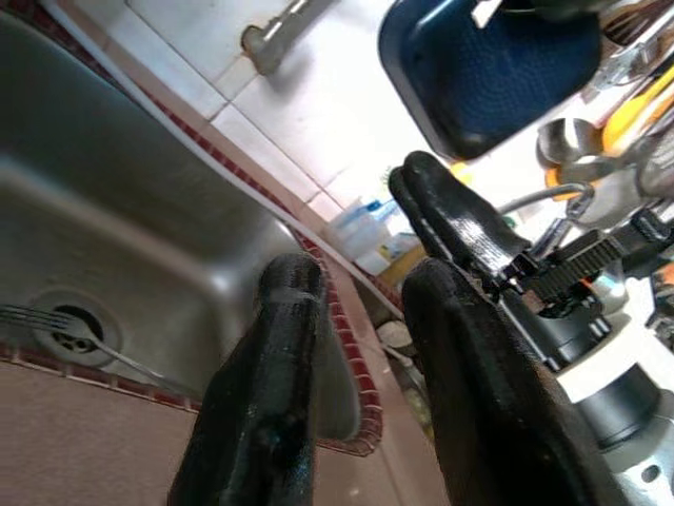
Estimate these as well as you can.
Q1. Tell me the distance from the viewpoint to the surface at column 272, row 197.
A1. 53.1 centimeters

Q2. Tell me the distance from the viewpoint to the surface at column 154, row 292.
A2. 47.3 centimeters

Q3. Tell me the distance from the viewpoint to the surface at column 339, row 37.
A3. 50.5 centimeters

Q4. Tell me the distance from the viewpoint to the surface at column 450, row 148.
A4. 63.1 centimeters

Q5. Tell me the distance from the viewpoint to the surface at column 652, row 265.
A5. 19.0 centimeters

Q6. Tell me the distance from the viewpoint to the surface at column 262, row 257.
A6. 53.8 centimeters

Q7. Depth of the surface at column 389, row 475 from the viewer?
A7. 33.3 centimeters

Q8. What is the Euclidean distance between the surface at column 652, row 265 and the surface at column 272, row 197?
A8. 41.8 centimeters

